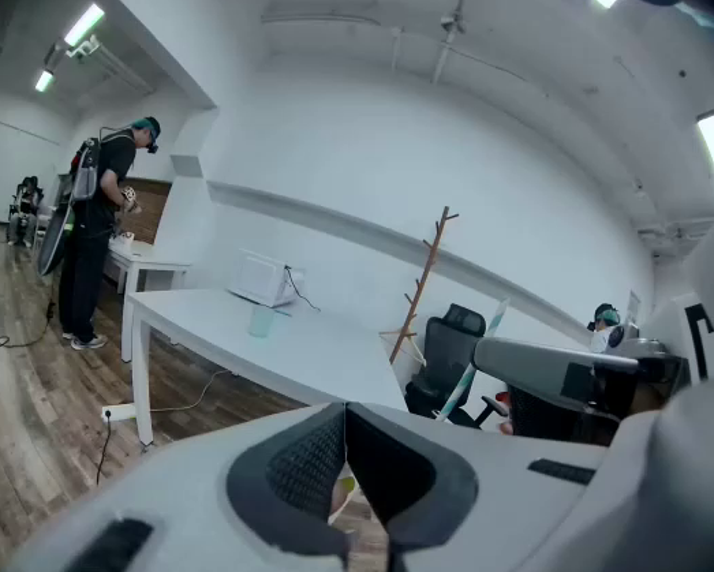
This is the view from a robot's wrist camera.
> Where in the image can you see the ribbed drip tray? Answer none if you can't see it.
none
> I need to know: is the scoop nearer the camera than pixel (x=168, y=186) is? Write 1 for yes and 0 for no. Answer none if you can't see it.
none
> Find the cup and give the pixel. Answer none if you can't see it.
(x=260, y=321)
